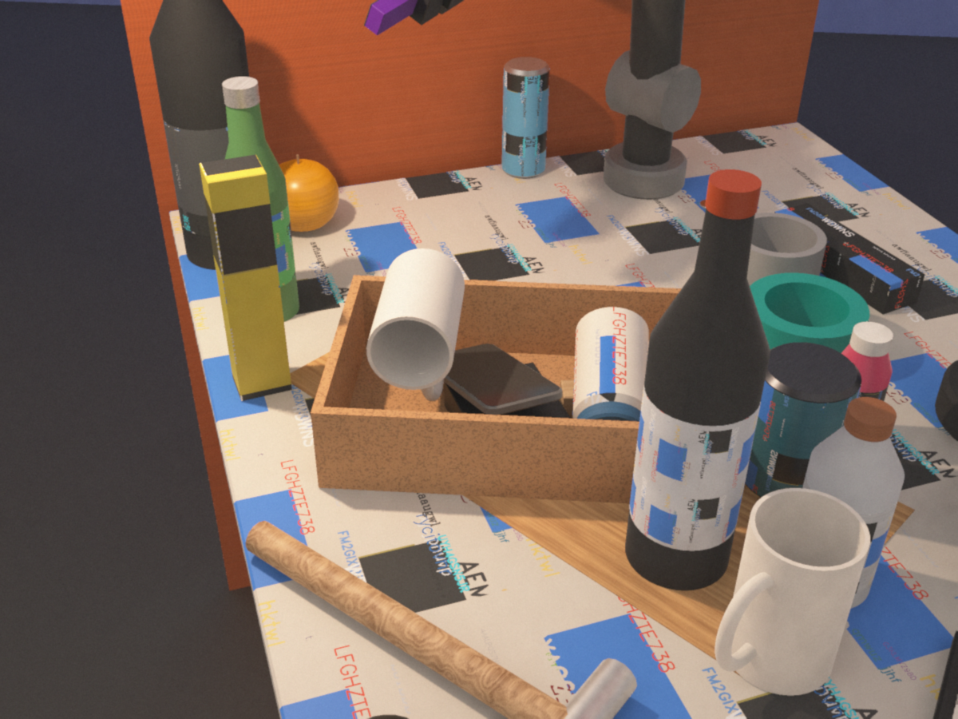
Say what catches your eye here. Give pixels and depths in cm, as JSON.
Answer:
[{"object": "can", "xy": [524, 117], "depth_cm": 125.4}, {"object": "bottle", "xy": [700, 403], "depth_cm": 67.2}]

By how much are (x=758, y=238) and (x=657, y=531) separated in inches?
19.57

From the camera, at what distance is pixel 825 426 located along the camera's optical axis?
2.583 feet

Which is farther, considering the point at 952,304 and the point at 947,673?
the point at 952,304

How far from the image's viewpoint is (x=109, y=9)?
381.3cm

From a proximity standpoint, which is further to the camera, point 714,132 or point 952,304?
point 714,132

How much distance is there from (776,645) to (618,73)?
739 mm

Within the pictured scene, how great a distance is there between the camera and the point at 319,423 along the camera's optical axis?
81.5cm

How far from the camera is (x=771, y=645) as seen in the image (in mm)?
675

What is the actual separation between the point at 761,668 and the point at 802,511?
0.103 meters

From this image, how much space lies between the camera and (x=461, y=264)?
3.733 feet

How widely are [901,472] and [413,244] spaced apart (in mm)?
613

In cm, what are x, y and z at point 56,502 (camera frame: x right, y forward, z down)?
(-69.0, 176.8, 23.3)

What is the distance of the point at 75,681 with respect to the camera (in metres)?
1.479

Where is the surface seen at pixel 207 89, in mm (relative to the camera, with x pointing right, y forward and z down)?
(-254, 1014, -253)

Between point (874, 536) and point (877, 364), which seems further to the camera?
point (877, 364)

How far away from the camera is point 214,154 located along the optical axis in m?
1.051

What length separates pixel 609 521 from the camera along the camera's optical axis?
32.48 inches
